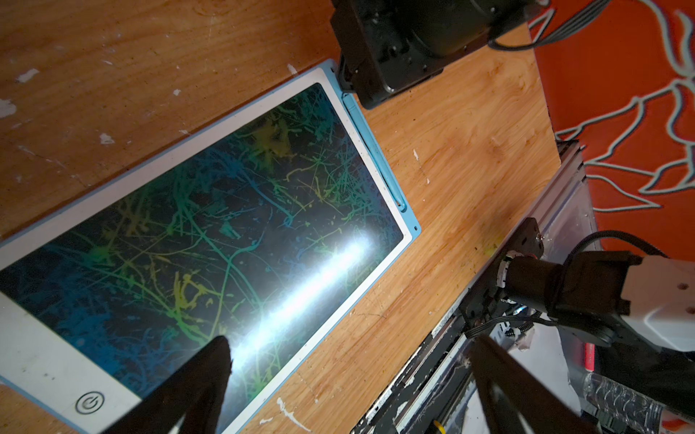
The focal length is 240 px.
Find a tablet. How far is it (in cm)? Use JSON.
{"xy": [240, 240], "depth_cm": 18.9}
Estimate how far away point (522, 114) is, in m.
0.38
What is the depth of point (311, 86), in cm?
21.1
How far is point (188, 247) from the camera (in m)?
0.17
